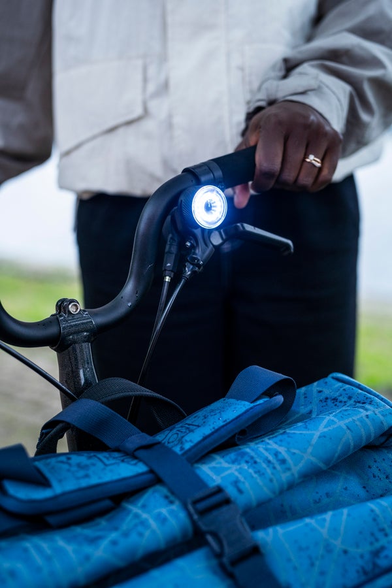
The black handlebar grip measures 3.8 cm across.
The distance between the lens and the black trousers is 135.7 cm.
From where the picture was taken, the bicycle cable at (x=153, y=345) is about 94.8 cm away.
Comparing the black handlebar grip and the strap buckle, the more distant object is the black handlebar grip.
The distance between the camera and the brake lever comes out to 99.7 cm.
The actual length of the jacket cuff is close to 11.6 cm.
